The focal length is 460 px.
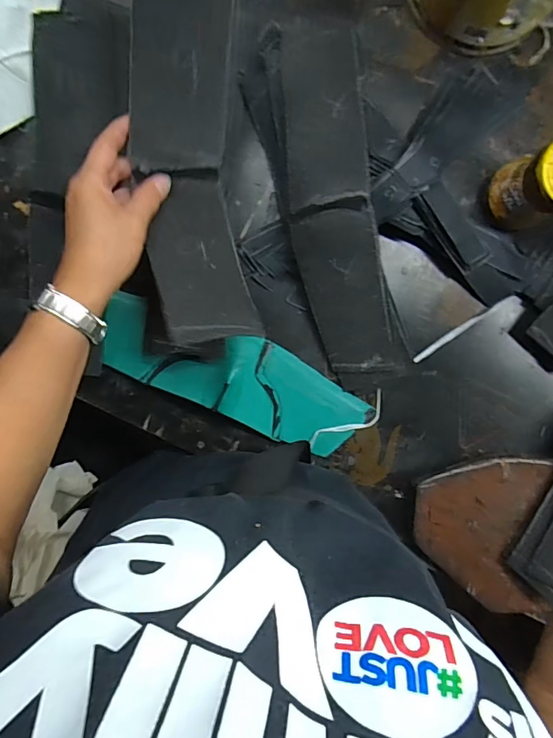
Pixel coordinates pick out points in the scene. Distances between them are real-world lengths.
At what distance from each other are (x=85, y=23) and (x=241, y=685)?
52.0cm

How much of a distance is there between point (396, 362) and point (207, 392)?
19.9 centimetres

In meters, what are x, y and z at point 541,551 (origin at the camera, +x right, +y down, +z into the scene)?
(0.275, 0.189, 0.476)

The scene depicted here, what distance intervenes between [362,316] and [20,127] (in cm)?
37.7

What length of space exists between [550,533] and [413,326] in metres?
0.256

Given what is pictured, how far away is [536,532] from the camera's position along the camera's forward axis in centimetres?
48.1

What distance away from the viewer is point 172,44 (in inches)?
13.59

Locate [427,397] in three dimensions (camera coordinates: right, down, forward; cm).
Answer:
(16.4, 3.0, 49.8)

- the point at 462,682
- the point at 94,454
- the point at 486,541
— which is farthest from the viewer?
the point at 94,454

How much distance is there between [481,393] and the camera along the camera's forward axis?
1.633 feet

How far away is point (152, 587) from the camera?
187 mm

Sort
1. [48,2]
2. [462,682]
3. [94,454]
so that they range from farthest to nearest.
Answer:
[94,454], [48,2], [462,682]

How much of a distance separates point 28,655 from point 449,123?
500 mm

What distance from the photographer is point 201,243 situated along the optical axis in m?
0.381

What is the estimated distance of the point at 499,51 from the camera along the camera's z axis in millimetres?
446

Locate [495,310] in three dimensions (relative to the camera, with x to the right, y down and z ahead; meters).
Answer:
(0.229, -0.061, 0.480)

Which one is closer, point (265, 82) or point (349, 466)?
point (265, 82)

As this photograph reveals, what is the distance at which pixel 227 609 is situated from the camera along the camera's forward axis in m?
0.189

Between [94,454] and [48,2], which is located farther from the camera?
[94,454]

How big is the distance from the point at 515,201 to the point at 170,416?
0.399 metres

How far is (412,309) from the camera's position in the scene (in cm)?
48.3

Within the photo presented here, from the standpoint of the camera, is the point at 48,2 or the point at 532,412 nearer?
the point at 48,2

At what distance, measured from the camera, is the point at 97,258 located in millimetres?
342
